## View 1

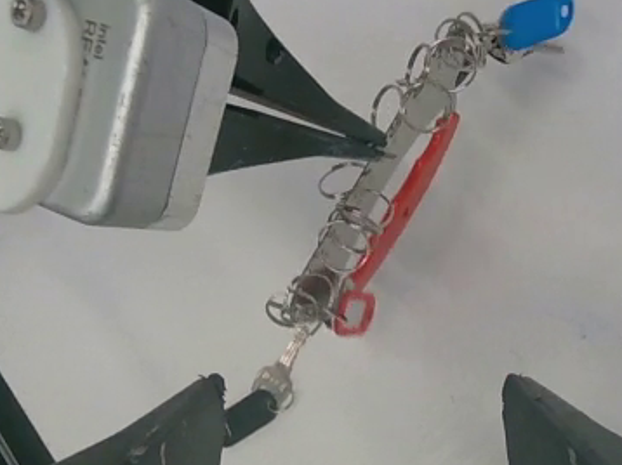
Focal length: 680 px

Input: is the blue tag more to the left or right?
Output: Right
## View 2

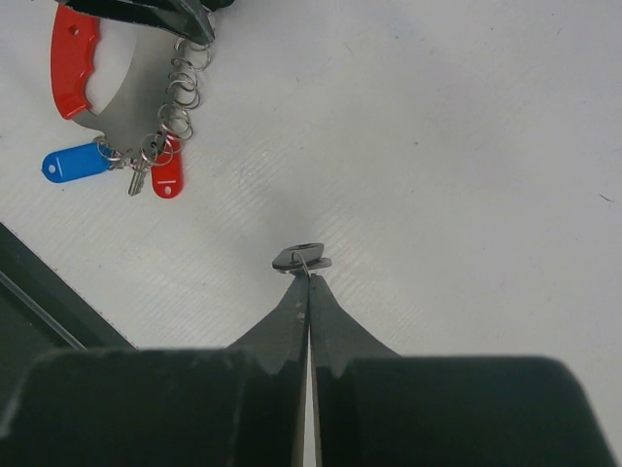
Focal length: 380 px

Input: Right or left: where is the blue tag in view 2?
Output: Left
